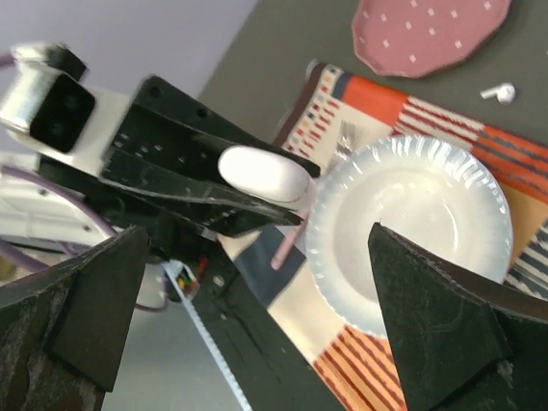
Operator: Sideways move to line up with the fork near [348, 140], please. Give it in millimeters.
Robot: right 110 millimeters
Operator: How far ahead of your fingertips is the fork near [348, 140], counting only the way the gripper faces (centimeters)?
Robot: about 28 centimeters
